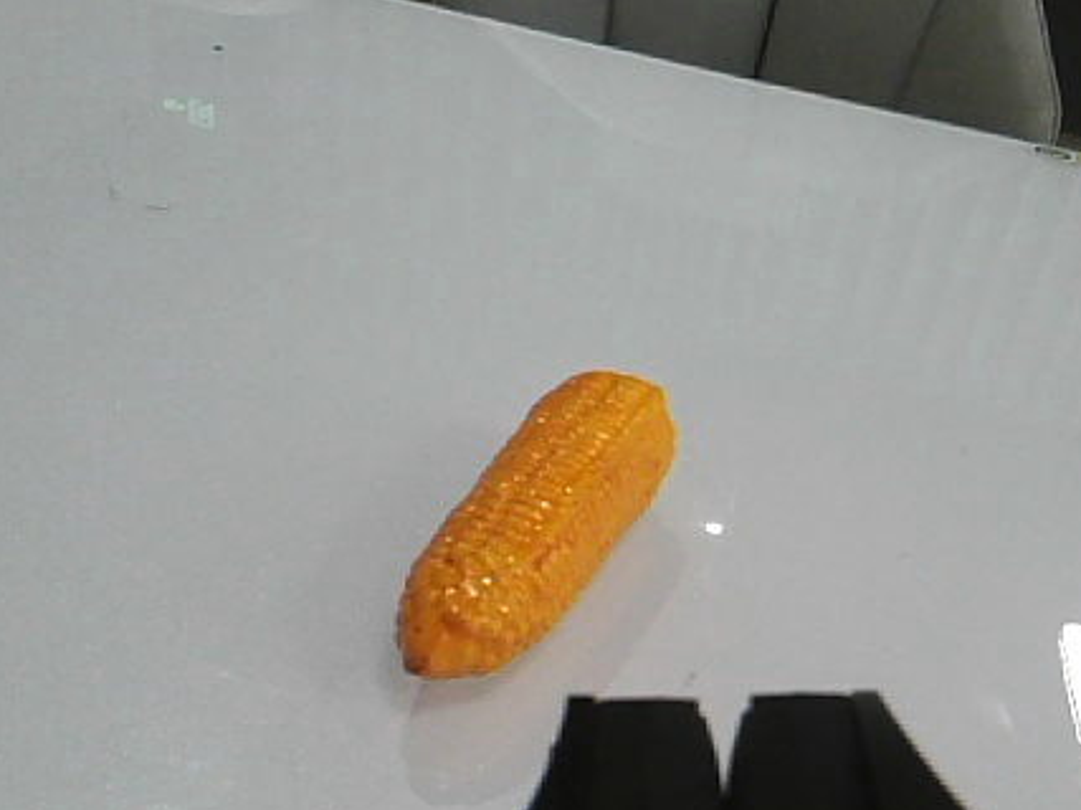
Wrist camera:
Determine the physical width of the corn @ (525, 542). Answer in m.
Approximately 0.041 m.
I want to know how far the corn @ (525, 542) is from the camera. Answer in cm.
Depth: 32.7 cm.
